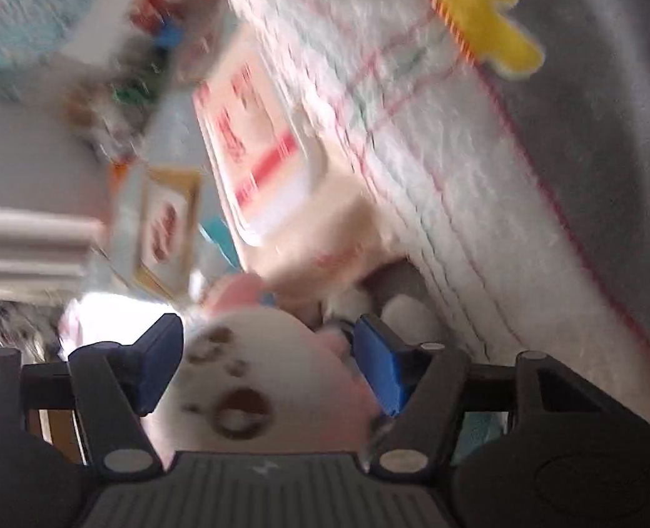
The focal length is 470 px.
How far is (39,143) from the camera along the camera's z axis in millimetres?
1716

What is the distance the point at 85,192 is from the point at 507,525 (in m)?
2.021

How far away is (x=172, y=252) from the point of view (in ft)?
1.412

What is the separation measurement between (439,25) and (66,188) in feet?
6.332

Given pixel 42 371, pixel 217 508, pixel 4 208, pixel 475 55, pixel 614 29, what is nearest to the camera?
pixel 217 508

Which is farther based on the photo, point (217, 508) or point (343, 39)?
point (343, 39)

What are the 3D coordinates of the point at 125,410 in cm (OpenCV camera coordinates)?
(-3.2, 2.5, 6.8)

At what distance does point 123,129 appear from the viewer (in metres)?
1.658

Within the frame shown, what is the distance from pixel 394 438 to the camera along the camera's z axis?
0.067 m

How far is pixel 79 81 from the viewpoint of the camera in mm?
1706

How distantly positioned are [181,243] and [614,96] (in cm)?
37.5

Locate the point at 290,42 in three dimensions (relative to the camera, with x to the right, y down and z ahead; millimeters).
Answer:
(-14, -100, 194)

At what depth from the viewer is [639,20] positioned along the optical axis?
0.102m

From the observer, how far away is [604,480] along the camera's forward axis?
53 millimetres

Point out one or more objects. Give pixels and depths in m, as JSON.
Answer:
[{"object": "grey blanket", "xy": [604, 51], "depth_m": 0.118}]

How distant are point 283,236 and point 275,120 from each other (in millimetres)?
61

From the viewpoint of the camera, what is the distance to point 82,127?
1765 mm

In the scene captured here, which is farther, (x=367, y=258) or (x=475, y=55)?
(x=367, y=258)
